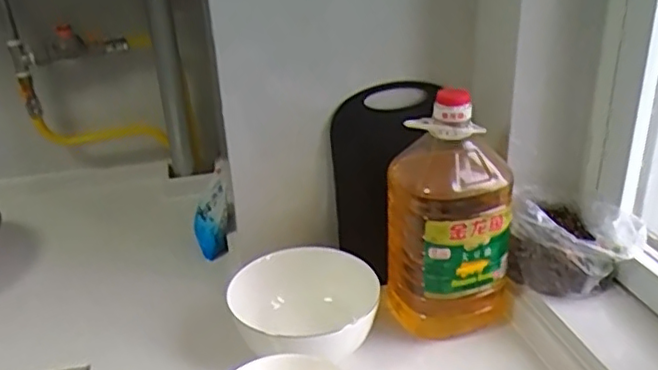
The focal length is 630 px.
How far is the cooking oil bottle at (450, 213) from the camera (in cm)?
89.3
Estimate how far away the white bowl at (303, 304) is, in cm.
87.2
